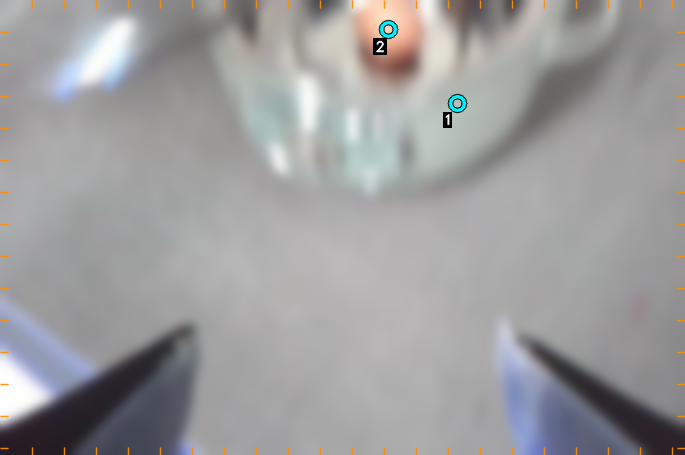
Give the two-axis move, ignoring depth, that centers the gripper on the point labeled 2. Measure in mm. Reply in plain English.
Lining up the fingers on the point labeled 2 means moving them 23 mm to the right and 42 mm up.
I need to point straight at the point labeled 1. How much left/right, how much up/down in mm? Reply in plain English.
The horizontal and vertical correction to target the point labeled 1 is 58 mm to the right and 9 mm up.
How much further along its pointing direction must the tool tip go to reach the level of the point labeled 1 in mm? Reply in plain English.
The axial distance from the jaws to the point labeled 1 is 242 mm.
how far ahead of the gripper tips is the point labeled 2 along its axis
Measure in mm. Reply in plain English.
Looking down the gripper's axis, the fingertips are behind the point labeled 2 by 374 mm.
